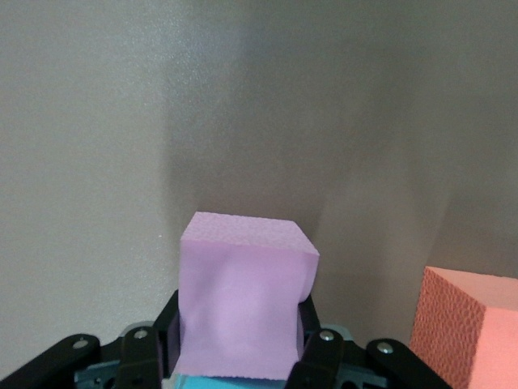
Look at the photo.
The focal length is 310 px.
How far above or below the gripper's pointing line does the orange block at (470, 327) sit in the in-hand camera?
Down 0.3 centimetres

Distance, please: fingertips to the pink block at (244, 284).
4.2 centimetres

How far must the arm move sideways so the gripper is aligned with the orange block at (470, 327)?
Right 11.6 centimetres

